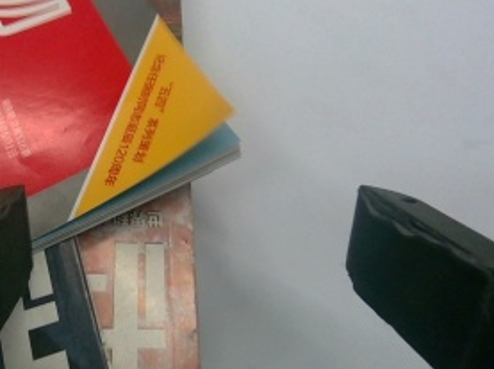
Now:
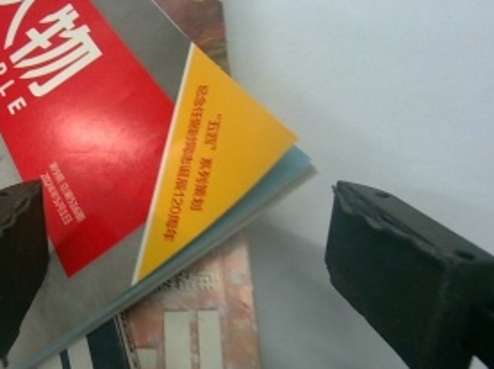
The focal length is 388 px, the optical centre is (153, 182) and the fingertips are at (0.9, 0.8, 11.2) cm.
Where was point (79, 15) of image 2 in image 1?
out of view
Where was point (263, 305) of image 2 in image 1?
[200, 242]
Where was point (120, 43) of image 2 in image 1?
[90, 4]
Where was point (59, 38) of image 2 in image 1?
out of view
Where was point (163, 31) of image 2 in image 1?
[132, 1]
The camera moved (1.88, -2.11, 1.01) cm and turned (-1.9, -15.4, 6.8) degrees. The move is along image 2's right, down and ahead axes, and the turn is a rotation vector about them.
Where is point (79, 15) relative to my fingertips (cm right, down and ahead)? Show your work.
In image 1: out of view, so can't triangulate
Depth ≈ 13.7 cm
Right of the camera = (x - centre x) * depth / focal length = (79 - 153) * 13.7 / 388 = -2.6 cm
Down from the camera = (y - centre y) * depth / focal length = (15 - 182) * 13.7 / 388 = -5.9 cm
Offset = (right, down, depth) - fingertips = (-2.6, -5.9, 13.7) - (0.9, 0.8, 11.2) = (-3.5, -6.7, 2.5) cm
Is that point where the fingertips would close? no
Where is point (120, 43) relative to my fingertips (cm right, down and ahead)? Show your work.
In image 1: (90, 4)
Lens distortion: small
Corrected for the turn = (90, 4) rotated by (1.9, 15.4, -6.8) degrees = (173, -7)
Disparity in x = 173 - 120 = 53 px
Pixels from centre = 173 - 153 = 20 px
Depth = (focal length * move right - pixels from centre * move ahead) / disparity = (388 * 1.88 - 20 * 1.01) / 53 = (729.44 - 20.2) / 53 = 709.24 / 53 = 13.4 cm
Right of the camera = (x - centre x) * depth / focal length = (120 - 153) * 13.4 / 388 = -1.1 cm
Down from the camera = (y - centre y) * depth / focal length = (43 - 182) * 13.4 / 388 = -4.8 cm
Offset = (right, down, depth) - fingertips = (-1.1, -4.8, 13.4) - (0.9, 0.8, 11.2) = (-2.0, -5.6, 2.2) cm
Is that point where the fingertips would close? no
